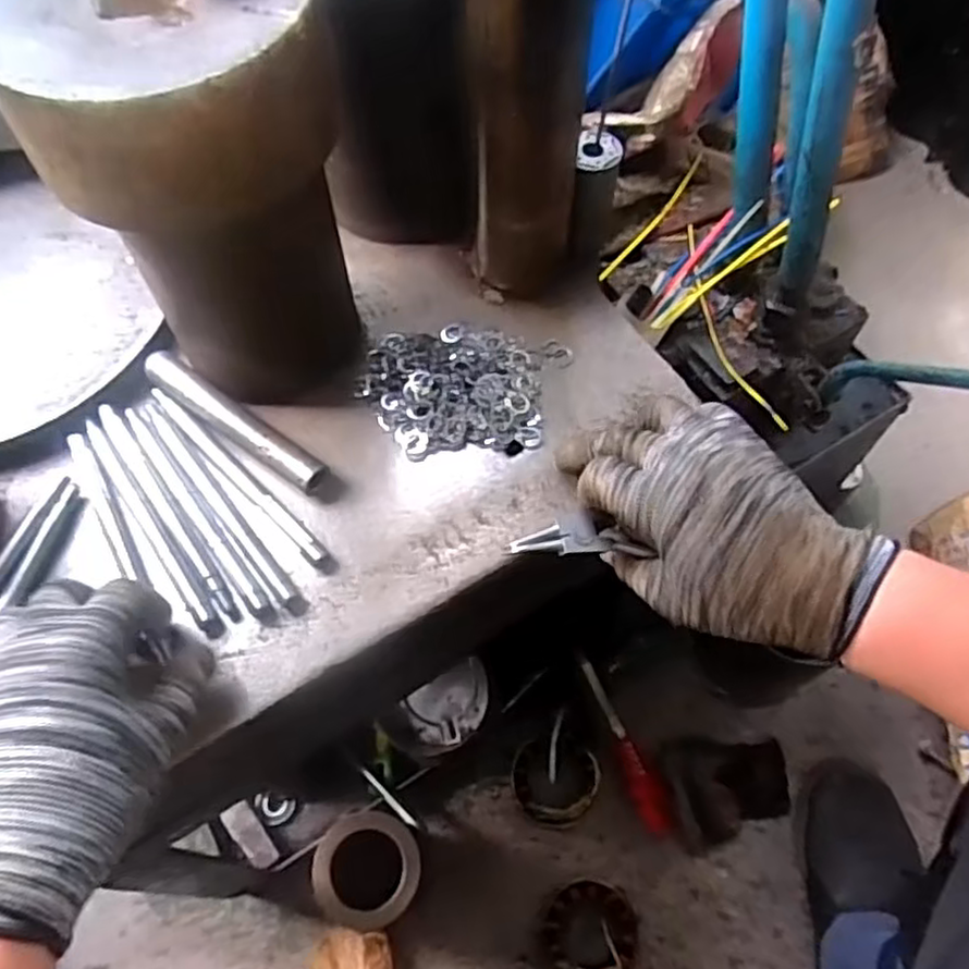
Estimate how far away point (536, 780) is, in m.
0.746
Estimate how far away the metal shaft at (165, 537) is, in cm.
44.5
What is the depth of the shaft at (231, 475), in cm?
46.0
